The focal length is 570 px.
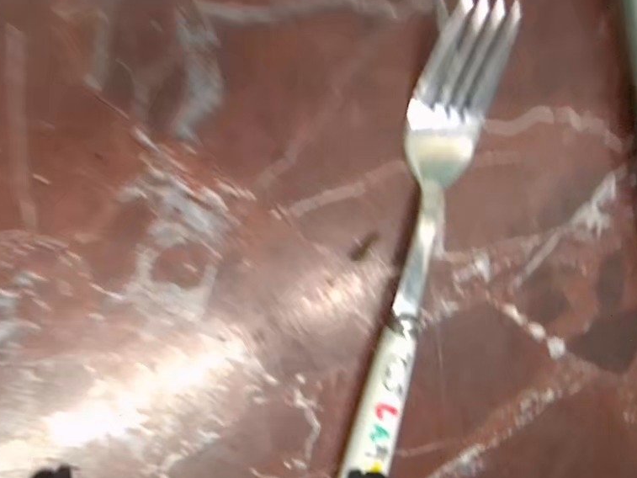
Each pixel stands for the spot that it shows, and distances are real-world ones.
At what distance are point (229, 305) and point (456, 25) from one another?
11.2 centimetres

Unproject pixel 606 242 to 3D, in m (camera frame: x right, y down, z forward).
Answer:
(0.095, 0.000, 0.220)

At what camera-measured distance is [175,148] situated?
175 mm

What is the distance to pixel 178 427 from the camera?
198 mm

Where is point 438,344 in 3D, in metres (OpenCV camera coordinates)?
(0.039, 0.033, 0.214)

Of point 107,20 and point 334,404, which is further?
point 334,404

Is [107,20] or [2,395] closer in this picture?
[107,20]

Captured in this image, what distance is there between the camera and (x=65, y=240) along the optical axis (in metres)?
0.17

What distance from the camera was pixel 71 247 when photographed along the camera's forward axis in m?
0.17

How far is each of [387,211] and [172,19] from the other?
91 mm

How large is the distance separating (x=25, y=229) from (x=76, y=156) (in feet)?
0.09

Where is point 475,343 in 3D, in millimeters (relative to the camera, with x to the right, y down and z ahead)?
(51, 33, 218)

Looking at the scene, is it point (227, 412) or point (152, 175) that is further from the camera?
point (227, 412)

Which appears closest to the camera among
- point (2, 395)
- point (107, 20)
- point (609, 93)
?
point (107, 20)

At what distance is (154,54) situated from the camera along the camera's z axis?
166 mm

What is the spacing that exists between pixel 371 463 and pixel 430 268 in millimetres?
64

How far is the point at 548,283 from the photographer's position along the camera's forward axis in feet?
0.72

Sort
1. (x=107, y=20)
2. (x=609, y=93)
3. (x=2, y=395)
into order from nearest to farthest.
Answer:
1. (x=107, y=20)
2. (x=2, y=395)
3. (x=609, y=93)

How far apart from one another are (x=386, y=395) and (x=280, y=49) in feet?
0.36

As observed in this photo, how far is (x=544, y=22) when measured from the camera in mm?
195

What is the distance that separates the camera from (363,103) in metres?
0.19

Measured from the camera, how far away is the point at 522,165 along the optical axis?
0.20 metres

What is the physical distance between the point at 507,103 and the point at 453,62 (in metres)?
0.02
